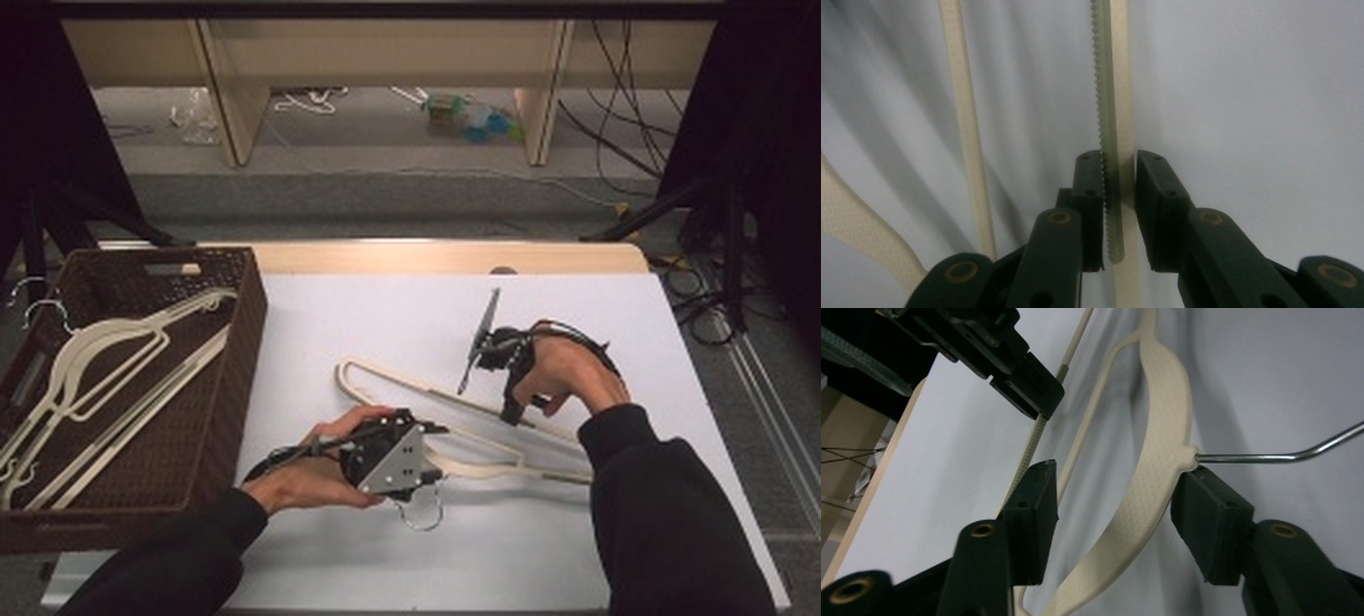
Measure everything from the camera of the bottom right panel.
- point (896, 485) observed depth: 12.4 in
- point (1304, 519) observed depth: 4.3 in
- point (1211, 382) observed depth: 6.4 in
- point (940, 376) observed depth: 16.2 in
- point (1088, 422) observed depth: 7.7 in
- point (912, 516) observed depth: 10.4 in
